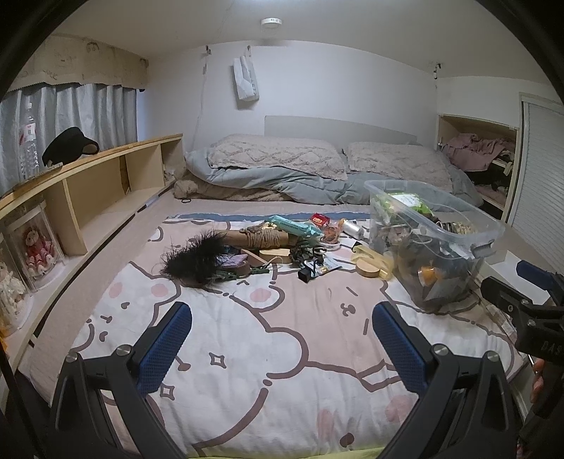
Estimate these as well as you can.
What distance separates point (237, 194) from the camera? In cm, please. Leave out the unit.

98.2

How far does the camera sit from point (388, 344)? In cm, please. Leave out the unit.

8.8

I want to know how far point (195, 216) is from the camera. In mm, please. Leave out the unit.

747

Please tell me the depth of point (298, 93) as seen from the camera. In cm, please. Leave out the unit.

114.7

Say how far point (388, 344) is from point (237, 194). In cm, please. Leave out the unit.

96.9

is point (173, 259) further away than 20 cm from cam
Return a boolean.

True

